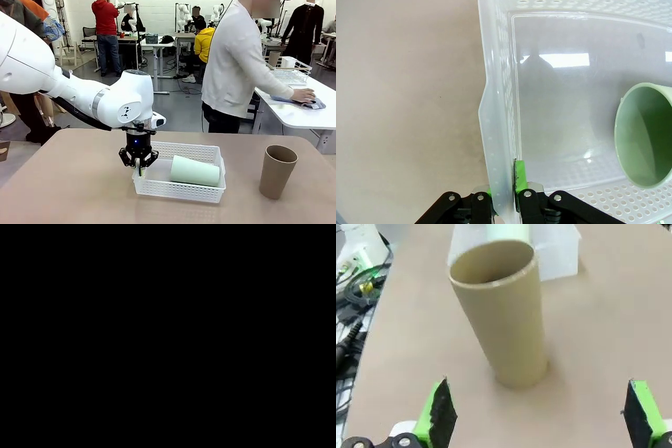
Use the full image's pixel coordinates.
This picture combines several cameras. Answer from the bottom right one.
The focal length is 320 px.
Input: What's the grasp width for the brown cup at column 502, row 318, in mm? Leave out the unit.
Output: 72
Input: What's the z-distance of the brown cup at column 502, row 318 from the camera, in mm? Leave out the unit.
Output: 286
